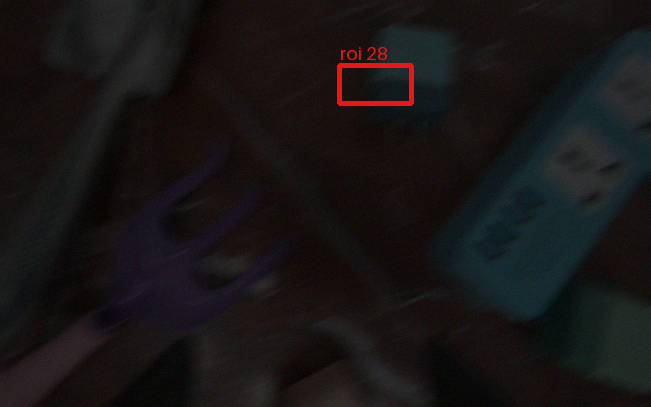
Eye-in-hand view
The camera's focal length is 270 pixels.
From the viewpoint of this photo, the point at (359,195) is 17 cm away.
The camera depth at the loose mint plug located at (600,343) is 14 cm.
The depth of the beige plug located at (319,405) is 13 cm.
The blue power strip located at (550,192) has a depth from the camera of 14 cm.
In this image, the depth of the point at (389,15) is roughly 18 cm.
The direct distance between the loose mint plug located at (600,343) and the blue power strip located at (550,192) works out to 7 cm.
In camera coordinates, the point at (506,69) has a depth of 18 cm.
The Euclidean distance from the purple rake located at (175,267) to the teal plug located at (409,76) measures 16 cm.
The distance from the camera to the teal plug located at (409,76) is 15 cm.
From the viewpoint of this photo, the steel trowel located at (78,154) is 13 cm away.
